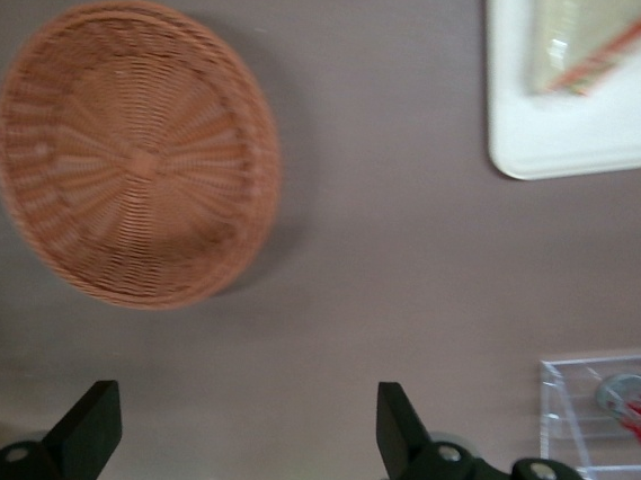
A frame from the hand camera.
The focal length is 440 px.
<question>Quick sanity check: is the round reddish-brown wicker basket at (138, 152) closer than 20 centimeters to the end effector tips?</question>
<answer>nope</answer>
